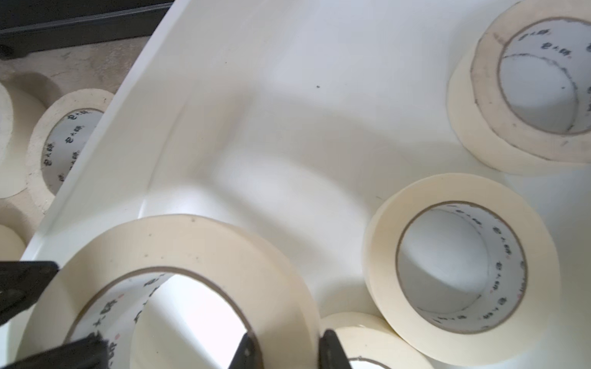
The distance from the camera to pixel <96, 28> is 10.1 inches.
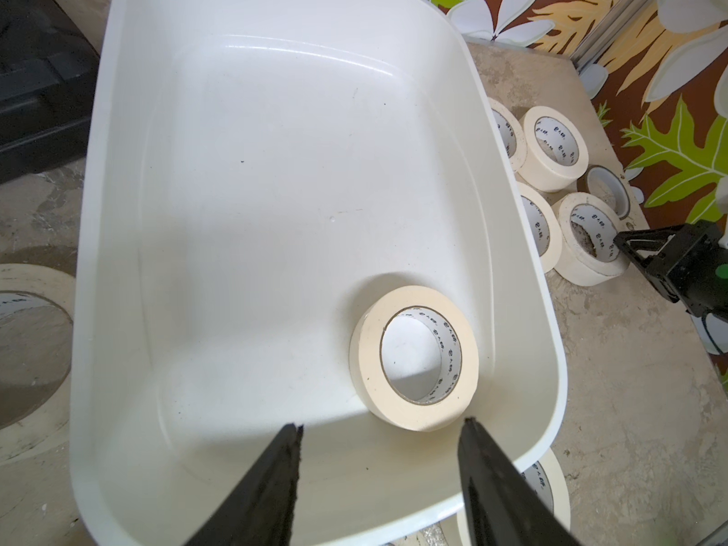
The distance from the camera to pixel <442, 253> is 13.7 inches.
